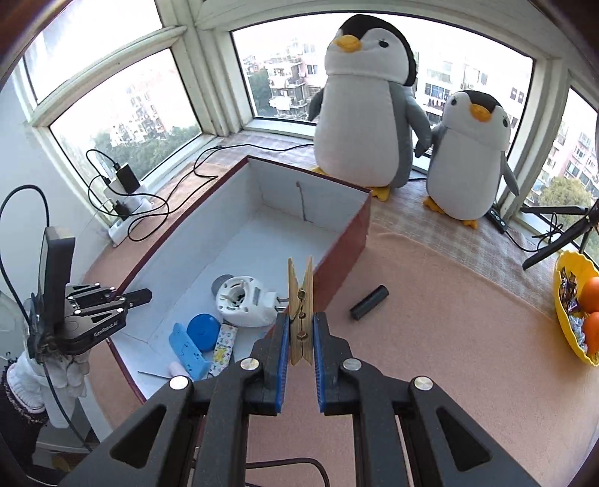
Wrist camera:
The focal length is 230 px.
Depth reading at pixel (x=284, y=95)? Use inches. Answer in JSON. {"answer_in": 18.7}
Along the viewing direction, how far away is pixel (x=309, y=367)? Use inches. Answer in JSON. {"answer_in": 9.6}
distance camera pixel (x=163, y=283)
Use inches. Answer in JSON. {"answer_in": 10.8}
Out of pixel (x=164, y=268) and pixel (x=151, y=216), which is closer in? Answer in JSON. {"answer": "pixel (x=164, y=268)"}
